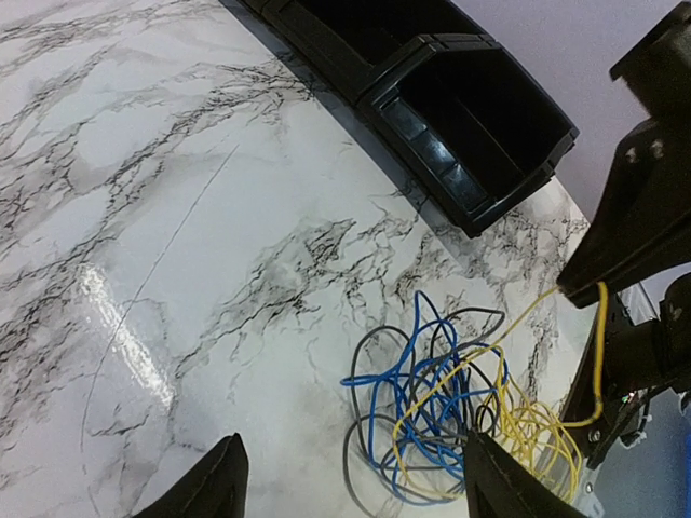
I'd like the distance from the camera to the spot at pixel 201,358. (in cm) It's 15.4 centimeters away.
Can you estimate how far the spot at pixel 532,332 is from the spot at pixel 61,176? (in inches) Roughly 13.1 inches in a straight line.
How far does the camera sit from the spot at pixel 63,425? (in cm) Roughly 11.3 centimeters from the viewpoint.
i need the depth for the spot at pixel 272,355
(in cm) The spot at pixel 272,355 sits about 17.0 centimeters away.
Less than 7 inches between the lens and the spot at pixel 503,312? no
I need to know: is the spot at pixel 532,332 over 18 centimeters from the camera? yes
